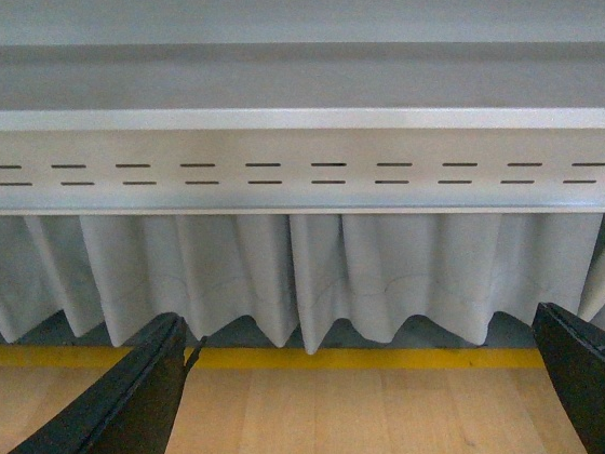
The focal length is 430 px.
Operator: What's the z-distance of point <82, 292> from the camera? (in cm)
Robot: 78.4
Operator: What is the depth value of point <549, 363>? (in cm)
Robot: 9.2
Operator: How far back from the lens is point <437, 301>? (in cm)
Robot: 75.6
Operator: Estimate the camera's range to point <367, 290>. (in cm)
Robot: 74.8
